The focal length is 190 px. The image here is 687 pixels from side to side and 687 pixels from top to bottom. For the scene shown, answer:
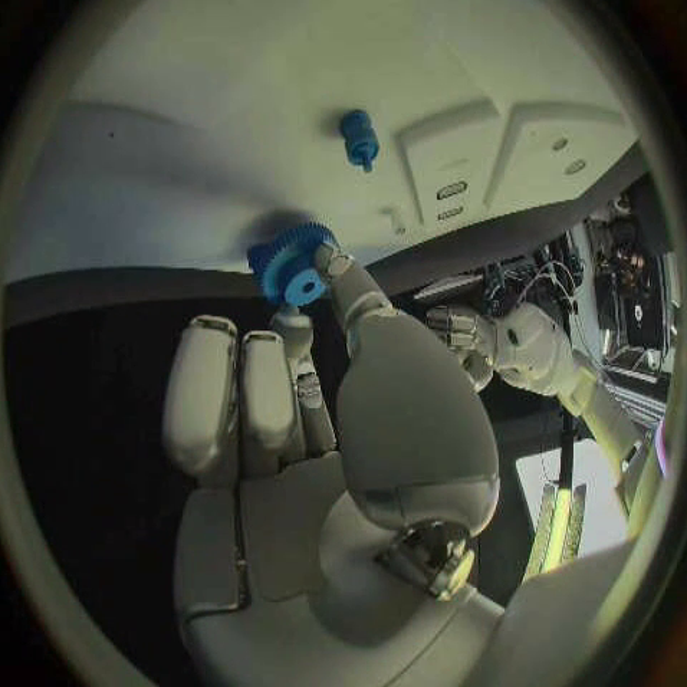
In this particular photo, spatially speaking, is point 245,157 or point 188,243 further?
point 188,243

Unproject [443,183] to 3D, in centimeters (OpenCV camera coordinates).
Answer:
(6.6, -8.3, 10.1)

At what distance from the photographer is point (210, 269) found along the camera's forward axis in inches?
5.40

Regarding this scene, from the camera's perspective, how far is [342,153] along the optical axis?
76mm

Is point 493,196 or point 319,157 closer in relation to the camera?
point 319,157

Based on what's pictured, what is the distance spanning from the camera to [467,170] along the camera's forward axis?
0.089 meters

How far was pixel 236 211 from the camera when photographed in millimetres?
91

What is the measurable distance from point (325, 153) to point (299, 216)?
4.9cm

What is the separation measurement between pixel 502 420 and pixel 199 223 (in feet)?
10.445

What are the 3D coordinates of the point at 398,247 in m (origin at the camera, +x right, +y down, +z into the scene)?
(0.069, -0.095, 0.224)

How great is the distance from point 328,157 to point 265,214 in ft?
0.164

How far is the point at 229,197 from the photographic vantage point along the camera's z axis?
0.259 ft

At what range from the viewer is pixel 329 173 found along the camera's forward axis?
88 millimetres

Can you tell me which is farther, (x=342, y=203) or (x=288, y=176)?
(x=342, y=203)

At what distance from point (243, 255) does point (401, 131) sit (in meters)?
0.131

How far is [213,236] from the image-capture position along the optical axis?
0.332ft

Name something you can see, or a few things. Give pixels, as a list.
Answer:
- gear [292, 265]

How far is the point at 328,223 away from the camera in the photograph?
138 millimetres
